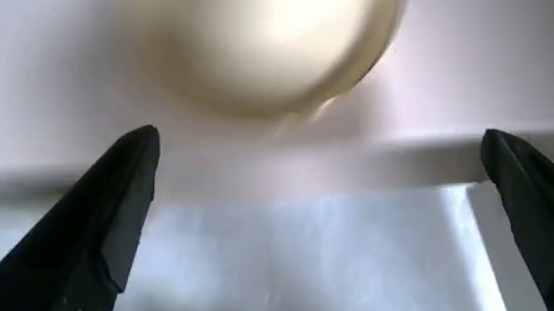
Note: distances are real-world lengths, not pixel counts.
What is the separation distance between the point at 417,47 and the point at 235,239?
0.461m

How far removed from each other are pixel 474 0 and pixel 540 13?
3.6cm

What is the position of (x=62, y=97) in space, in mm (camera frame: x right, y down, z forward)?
(-138, -37, 278)

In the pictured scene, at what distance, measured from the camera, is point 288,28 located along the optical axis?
26.5cm

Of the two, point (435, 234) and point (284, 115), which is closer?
point (284, 115)

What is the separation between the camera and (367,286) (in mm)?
610

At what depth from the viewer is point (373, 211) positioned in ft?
2.043

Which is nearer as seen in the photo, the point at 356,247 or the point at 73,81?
the point at 73,81

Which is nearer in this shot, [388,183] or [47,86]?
[47,86]

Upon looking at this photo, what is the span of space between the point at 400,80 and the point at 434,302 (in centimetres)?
45.6

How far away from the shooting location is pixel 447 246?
0.598 metres

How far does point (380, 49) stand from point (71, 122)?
0.198 m

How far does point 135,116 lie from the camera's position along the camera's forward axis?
10.57 inches

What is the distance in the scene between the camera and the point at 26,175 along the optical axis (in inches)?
10.67

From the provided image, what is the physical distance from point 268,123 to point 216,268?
43.4cm

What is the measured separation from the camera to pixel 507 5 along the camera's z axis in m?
0.240

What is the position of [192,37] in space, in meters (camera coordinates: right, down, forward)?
(-0.053, -0.075, 0.273)

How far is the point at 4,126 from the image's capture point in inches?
10.89

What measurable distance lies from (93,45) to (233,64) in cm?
9.5

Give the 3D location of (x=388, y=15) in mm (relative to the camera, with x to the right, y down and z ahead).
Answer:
(67, -84, 253)

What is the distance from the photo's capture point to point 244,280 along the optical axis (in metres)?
0.634
